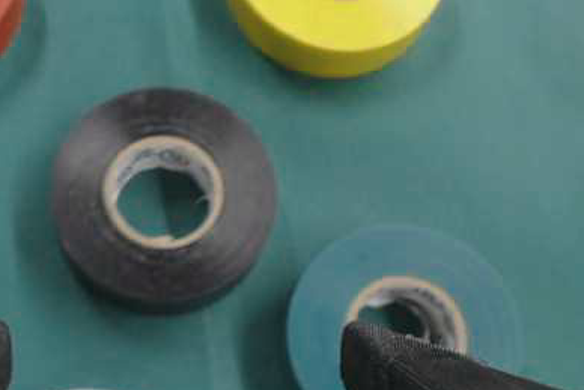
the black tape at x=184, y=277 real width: 6.8cm
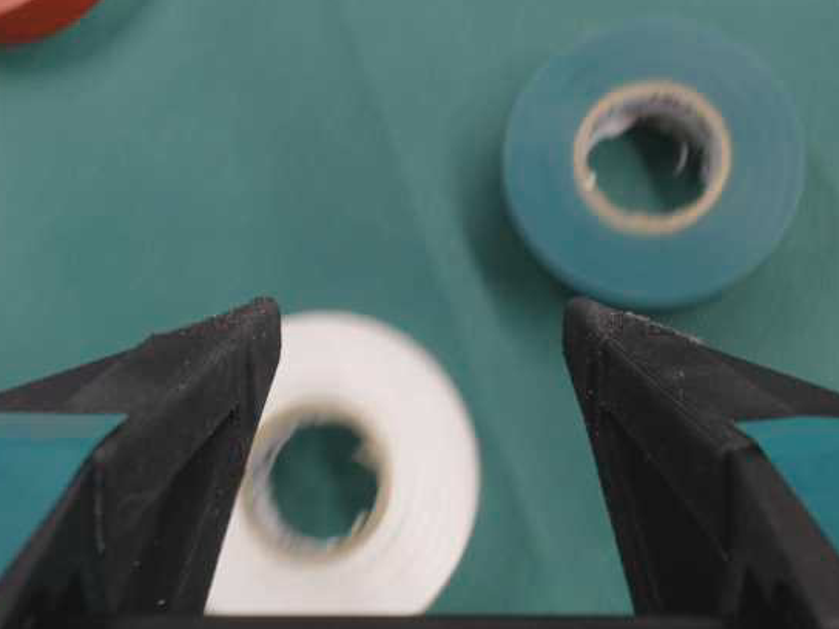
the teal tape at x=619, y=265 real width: 7.1cm
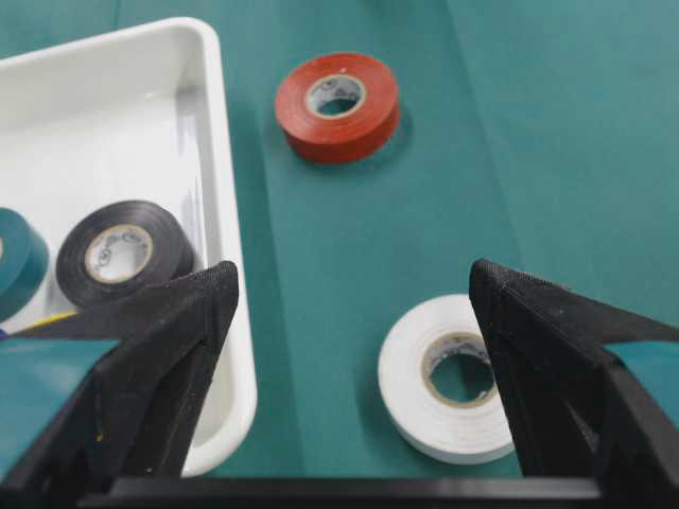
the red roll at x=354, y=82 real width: 7.3cm
